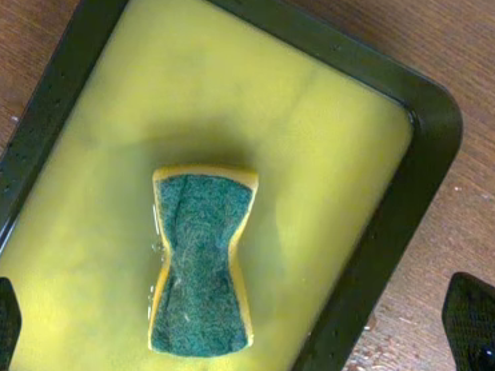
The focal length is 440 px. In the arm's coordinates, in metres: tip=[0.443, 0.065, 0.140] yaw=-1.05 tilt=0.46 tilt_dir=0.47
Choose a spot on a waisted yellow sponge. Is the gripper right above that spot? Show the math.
Waisted yellow sponge: at (202, 259)
Going straight down, the gripper lands at: (226, 216)
Gap right in the picture ≈ -0.012 m
Gap up in the picture ≈ -0.021 m
Picture right, in the arm's axes = (cos(yaw), sin(yaw)) = (cos(-1.05), sin(-1.05)) = (0.498, -0.867)
Picture up, in the arm's axes = (-sin(yaw), cos(yaw)) = (0.867, 0.498)
Move = gap right × picture right + gap up × picture up = -0.012 × (0.498, -0.867) + (-0.021) × (0.867, 0.498) = (-0.024, 0.000) m
Target = tip + move = (0.443, 0.065) + (-0.024, 0.000) = (0.419, 0.065) m
Length of the move = √((-0.024)² + 0.000²) = 0.024 m
Lined up (within 0.02 m)? 0.024 ≥ 0.02, so no
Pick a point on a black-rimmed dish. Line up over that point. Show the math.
Black-rimmed dish: at (60, 106)
Going straight down, the gripper lands at: (226, 216)
Gap right in the picture ≈ -0.085 m
Gap up in the picture ≈ 0.055 m
Picture right, in the arm's axes = (cos(yaw), sin(yaw)) = (cos(-1.05), sin(-1.05)) = (0.498, -0.867)
Picture up, in the arm's axes = (-sin(yaw), cos(yaw)) = (0.867, 0.498)
Move = gap right × picture right + gap up × picture up = -0.085 × (0.498, -0.867) + 0.055 × (0.867, 0.498) = (0.005, 0.101) m
Target = tip + move = (0.443, 0.065) + (0.005, 0.101) = (0.448, 0.166) m
Length of the move = √(0.005² + 0.101²) = 0.101 m
Already lined up (within 0.02 m)? 0.101 ≥ 0.02, so no
